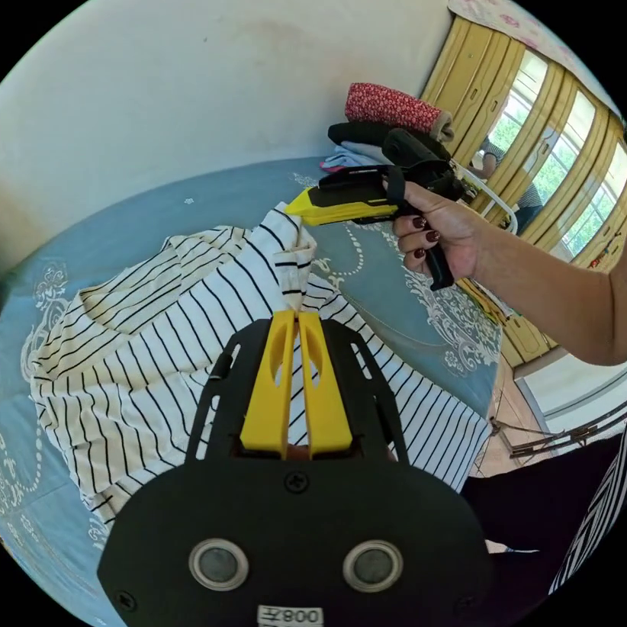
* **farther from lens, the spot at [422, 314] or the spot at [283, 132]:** the spot at [283, 132]
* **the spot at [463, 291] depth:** 590 mm
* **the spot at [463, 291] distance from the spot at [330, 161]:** 674 mm
